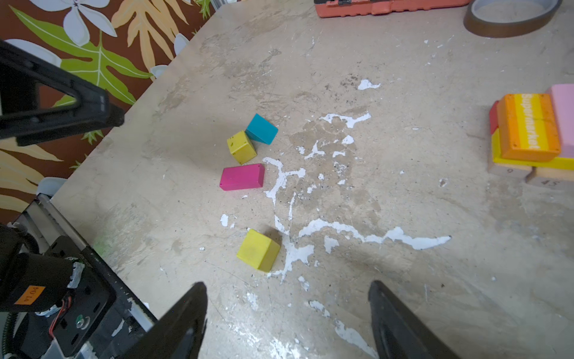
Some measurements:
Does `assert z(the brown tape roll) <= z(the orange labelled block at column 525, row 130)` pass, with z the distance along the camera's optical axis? no
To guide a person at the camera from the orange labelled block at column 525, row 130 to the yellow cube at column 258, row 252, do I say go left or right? left
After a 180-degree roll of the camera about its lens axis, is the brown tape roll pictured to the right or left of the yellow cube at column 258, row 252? left
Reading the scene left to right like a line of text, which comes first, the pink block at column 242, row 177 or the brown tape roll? the pink block
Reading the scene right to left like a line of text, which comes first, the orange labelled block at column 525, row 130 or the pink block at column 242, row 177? the orange labelled block
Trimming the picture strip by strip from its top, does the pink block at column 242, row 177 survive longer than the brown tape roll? yes
